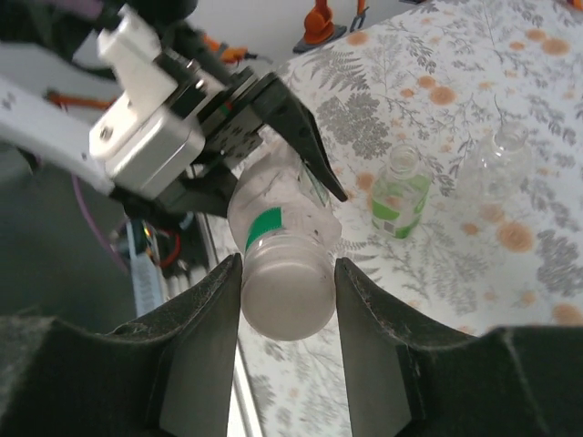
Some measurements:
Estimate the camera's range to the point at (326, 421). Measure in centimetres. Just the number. 40.3
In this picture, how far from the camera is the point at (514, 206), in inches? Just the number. 18.7
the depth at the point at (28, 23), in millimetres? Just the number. 219
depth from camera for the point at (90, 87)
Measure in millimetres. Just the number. 680
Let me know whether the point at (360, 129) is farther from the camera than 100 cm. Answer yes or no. No.
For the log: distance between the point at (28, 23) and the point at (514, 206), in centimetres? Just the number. 53.5
